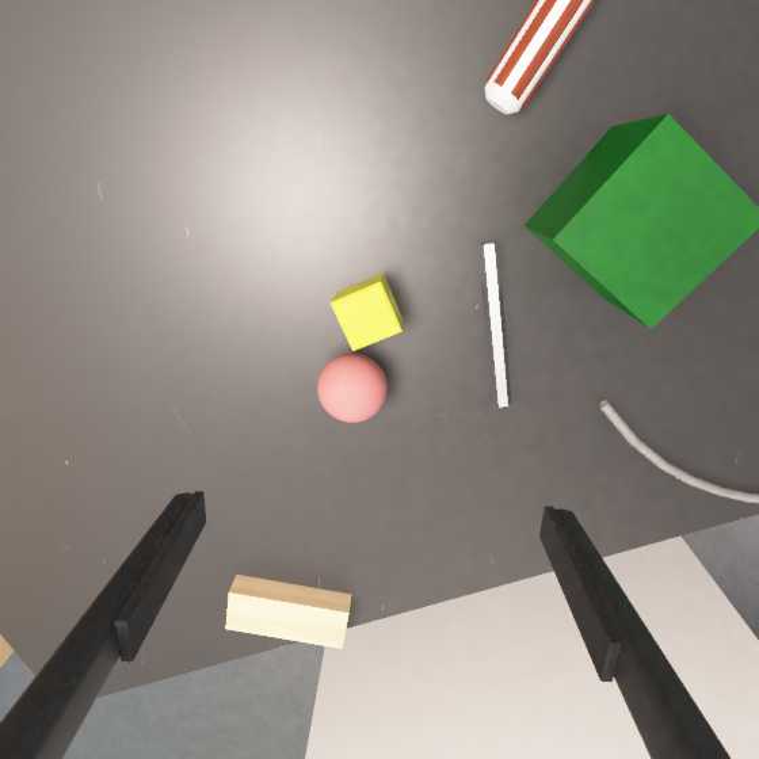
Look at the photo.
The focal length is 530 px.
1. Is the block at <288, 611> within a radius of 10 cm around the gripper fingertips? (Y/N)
N
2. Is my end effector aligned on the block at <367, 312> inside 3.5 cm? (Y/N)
Y
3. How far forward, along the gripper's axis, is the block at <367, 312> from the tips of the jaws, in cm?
13.4
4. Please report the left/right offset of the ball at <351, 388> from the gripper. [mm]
left 13
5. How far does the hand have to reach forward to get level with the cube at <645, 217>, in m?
0.102
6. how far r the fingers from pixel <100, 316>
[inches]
8.6
